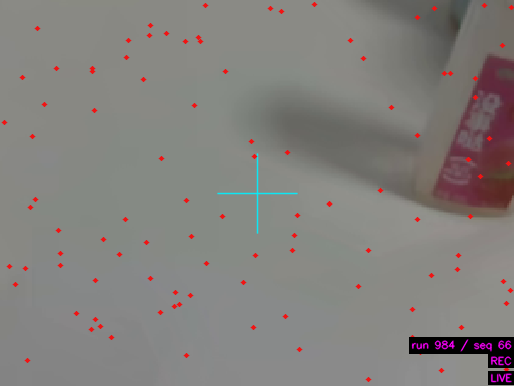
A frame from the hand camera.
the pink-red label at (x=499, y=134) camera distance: 35.4 centimetres
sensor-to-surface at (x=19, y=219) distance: 37.6 centimetres
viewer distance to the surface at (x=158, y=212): 38.6 centimetres
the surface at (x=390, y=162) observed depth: 42.3 centimetres
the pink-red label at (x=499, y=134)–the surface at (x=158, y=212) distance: 16.9 centimetres
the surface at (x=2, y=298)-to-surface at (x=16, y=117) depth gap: 7.8 centimetres
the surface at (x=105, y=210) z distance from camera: 38.4 centimetres
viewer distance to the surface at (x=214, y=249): 37.4 centimetres
